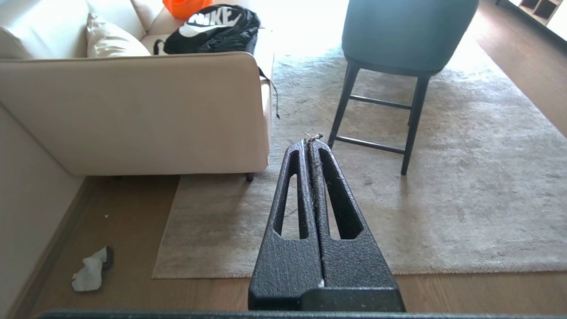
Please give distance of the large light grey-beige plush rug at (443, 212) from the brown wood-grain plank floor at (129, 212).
134.9 cm
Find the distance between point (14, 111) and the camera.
92.9 cm
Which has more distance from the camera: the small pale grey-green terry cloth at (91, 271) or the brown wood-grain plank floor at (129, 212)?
the brown wood-grain plank floor
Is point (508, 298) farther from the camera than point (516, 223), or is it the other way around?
point (516, 223)
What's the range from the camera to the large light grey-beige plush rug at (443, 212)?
119.2 cm
